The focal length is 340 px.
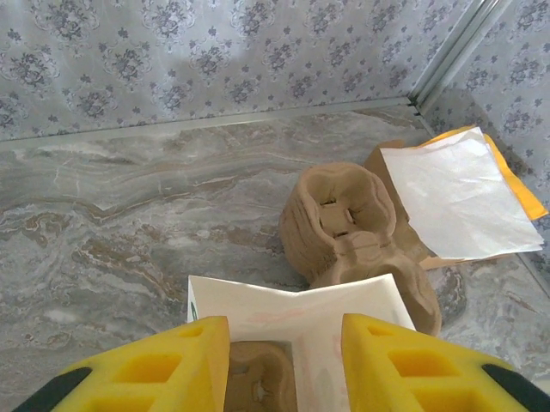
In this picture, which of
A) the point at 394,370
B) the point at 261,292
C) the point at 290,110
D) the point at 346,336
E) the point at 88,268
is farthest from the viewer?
the point at 290,110

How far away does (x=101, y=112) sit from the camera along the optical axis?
1.676ft

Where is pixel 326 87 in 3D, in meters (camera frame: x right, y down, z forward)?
(0.092, -0.230, 0.652)

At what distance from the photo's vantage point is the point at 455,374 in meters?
0.061

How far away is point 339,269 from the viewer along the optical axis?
0.334m

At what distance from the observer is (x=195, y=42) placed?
0.472 meters

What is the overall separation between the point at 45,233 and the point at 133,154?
0.160m

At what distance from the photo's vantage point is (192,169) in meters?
0.515

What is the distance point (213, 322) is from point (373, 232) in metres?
0.320

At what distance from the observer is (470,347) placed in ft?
1.517

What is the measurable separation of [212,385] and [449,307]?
50.2 cm

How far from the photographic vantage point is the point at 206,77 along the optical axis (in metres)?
0.529

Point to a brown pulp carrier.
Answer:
(258, 378)

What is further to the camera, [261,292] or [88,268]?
[88,268]

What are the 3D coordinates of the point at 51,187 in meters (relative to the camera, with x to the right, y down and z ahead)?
(-0.308, -0.026, 0.451)

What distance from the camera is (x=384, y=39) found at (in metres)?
0.600

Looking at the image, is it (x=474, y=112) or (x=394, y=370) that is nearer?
(x=394, y=370)
